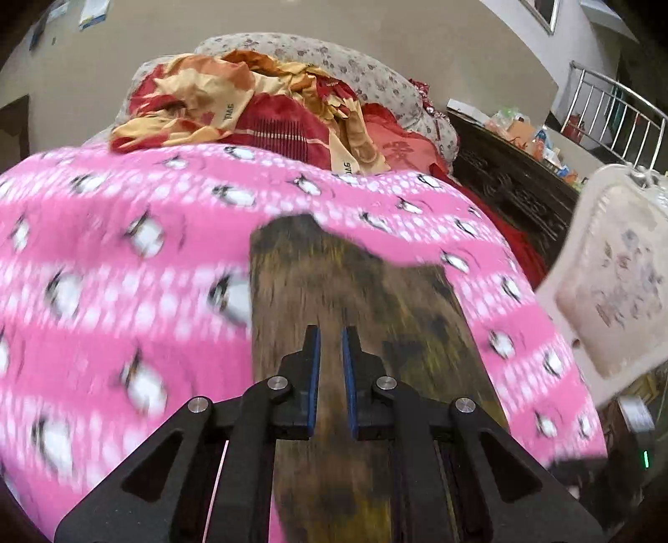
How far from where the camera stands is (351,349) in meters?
0.091

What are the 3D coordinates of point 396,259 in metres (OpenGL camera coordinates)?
(0.073, 0.014, -0.284)

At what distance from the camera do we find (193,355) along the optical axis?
16.4cm

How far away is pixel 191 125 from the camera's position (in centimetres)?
35.1

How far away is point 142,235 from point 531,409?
0.468 meters

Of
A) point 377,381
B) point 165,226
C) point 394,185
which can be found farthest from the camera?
point 394,185

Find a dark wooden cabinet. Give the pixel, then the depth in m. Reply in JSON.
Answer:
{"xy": [514, 184], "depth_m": 0.856}

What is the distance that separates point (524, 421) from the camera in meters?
0.196

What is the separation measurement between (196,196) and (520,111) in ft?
6.786

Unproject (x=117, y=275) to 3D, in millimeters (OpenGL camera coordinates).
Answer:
(-189, -3, -167)

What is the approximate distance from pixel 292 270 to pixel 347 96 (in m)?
0.737

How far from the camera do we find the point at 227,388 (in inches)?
6.31

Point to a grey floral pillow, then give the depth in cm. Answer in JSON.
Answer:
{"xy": [347, 63], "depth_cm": 66.4}

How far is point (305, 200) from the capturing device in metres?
0.319

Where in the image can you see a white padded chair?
[614, 280]

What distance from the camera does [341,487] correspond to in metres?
0.092

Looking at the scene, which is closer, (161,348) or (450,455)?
(450,455)

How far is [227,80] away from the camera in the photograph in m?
0.449

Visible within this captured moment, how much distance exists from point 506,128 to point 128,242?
1.648 meters

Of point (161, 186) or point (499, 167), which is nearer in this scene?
point (161, 186)
